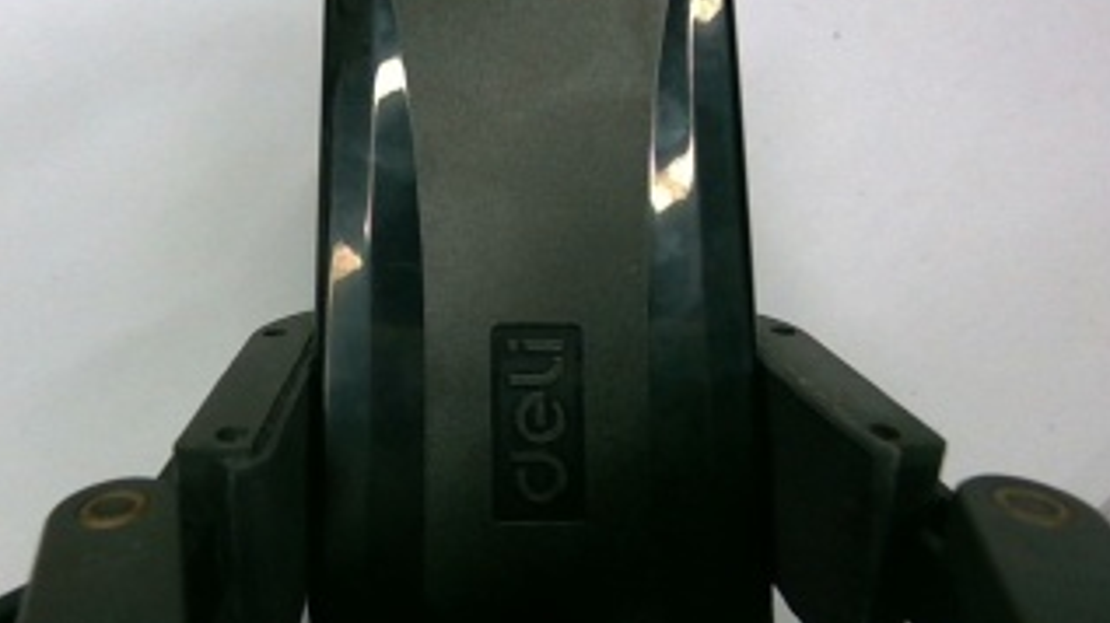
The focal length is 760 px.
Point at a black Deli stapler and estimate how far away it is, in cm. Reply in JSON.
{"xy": [530, 327], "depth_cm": 7.7}
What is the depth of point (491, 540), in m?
0.08
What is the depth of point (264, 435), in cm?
6.7
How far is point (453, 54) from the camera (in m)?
0.08
